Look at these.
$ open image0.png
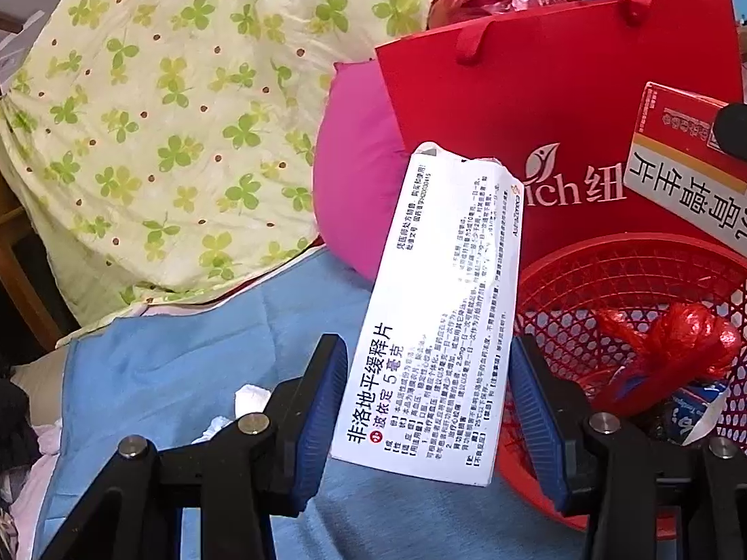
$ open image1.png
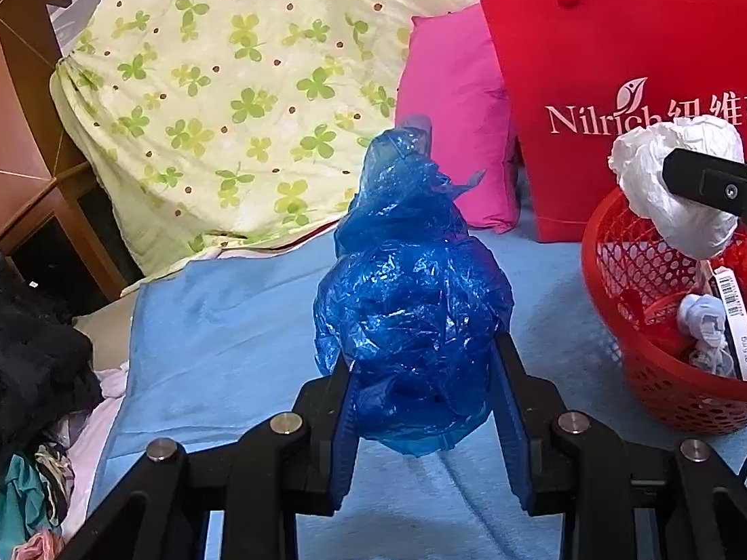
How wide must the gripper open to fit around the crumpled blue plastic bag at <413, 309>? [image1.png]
55mm.

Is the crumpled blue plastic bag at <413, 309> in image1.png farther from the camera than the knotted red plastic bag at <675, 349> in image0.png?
No.

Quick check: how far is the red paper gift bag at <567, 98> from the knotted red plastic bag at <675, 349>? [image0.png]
213mm.

